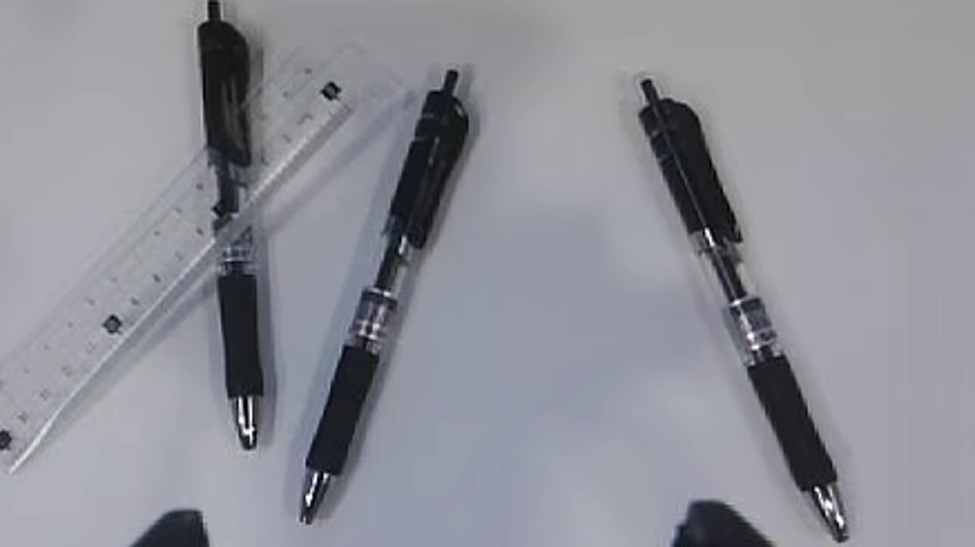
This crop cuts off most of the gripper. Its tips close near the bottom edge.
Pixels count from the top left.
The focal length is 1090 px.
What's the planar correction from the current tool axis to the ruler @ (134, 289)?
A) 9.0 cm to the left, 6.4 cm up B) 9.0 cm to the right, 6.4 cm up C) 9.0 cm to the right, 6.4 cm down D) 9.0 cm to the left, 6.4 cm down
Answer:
D
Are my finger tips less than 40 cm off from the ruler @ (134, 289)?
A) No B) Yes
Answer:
B
